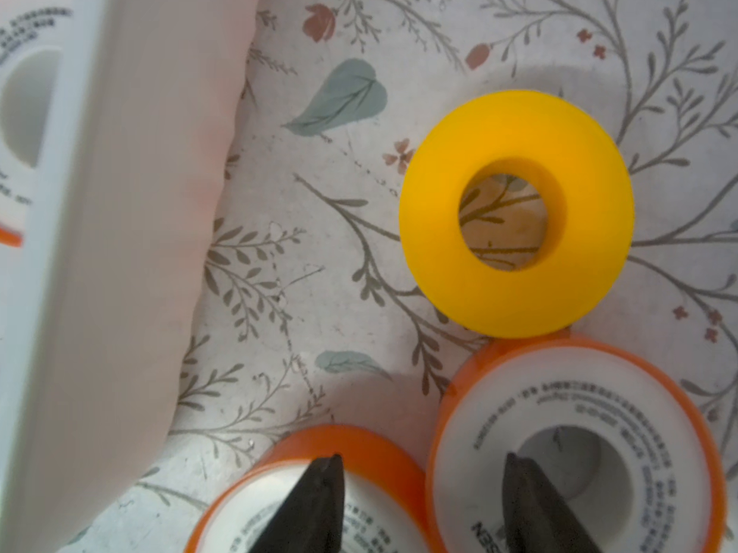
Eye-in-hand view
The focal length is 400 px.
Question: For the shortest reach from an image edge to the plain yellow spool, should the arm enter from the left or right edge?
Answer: Right.

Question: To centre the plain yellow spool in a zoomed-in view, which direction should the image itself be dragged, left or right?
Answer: Left.

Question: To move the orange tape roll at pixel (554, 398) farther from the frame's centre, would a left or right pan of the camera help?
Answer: Left.

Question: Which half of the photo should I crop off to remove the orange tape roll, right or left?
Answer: Right.

